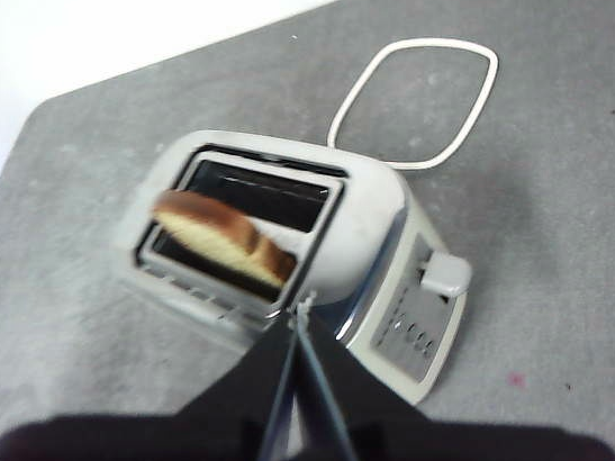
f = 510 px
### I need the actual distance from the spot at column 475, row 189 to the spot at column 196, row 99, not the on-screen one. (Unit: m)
Between the spot at column 475, row 189 and the spot at column 196, row 99, the distance is 0.476 m.

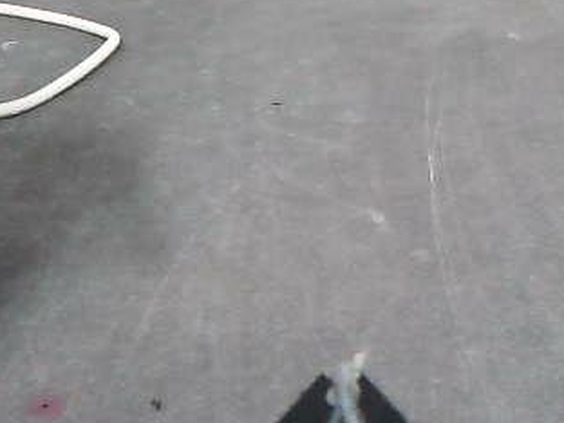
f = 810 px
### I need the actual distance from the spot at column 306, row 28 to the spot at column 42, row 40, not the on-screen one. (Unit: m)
Between the spot at column 306, row 28 and the spot at column 42, row 40, the distance is 0.185 m.

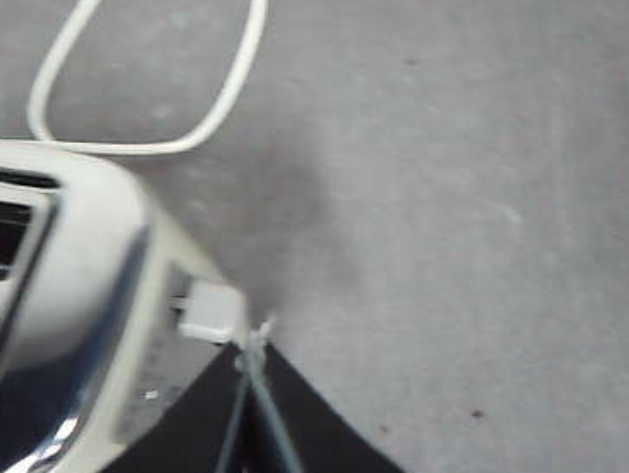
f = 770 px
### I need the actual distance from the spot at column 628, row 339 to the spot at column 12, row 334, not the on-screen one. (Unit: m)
Between the spot at column 628, row 339 and the spot at column 12, row 334, the distance is 0.328 m.

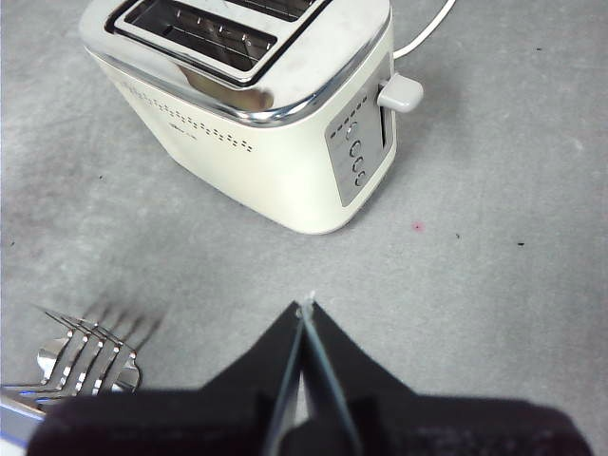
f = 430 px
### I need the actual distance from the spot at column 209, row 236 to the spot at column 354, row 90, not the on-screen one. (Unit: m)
Between the spot at column 209, row 236 and the spot at column 354, row 90, the distance is 0.234 m.

